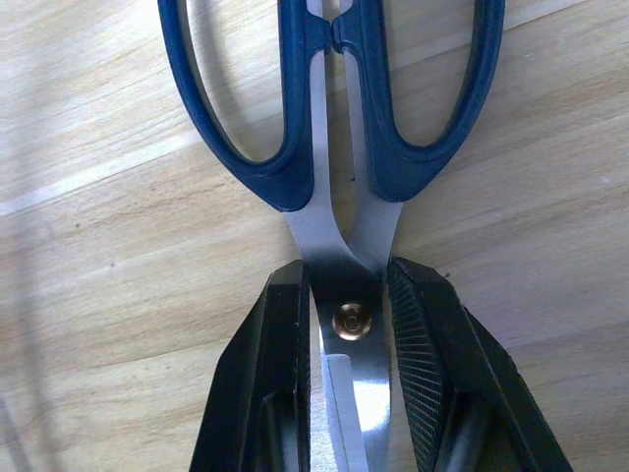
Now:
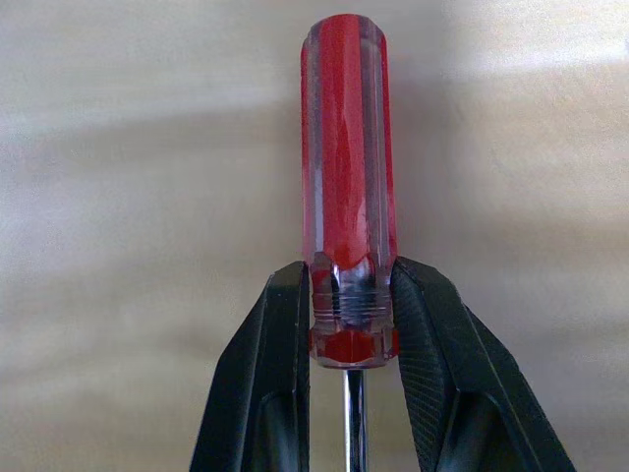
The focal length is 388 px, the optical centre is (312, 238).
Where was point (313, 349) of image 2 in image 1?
on the gripper
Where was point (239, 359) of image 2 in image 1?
on the gripper
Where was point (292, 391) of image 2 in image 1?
on the gripper
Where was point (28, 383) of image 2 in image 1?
out of view
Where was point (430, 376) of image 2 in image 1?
on the gripper
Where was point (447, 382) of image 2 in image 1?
on the gripper
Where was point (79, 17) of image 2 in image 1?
out of view
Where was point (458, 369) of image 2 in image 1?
on the gripper
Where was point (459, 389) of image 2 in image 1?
on the gripper
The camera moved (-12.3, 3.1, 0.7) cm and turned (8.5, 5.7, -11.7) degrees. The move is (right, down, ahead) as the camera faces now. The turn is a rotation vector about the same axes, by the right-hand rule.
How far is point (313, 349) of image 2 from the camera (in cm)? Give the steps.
Match in image 1: it moves with the camera, so can't triangulate
Depth by eye ≈ 9.2 cm
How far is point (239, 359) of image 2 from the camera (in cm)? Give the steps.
Match in image 1: it moves with the camera, so can't triangulate
Depth by eye ≈ 6.6 cm
